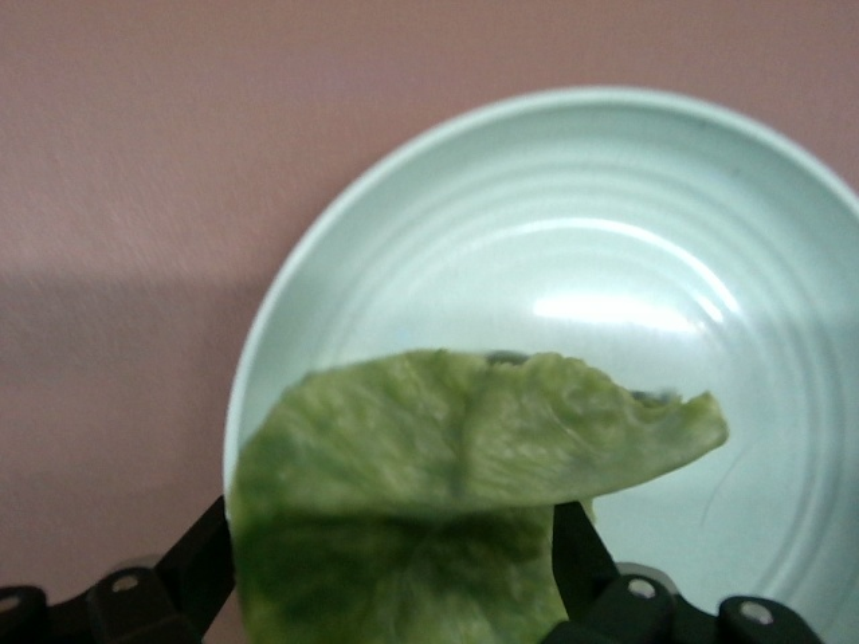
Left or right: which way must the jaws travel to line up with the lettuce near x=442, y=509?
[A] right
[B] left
A

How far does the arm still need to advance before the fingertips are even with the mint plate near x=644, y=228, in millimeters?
6 millimeters

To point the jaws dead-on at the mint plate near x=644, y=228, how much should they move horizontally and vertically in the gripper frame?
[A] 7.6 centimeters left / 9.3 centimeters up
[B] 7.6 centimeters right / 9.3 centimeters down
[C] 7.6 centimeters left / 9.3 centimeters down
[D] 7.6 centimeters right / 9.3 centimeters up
D

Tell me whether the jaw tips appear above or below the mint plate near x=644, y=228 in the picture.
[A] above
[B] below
B

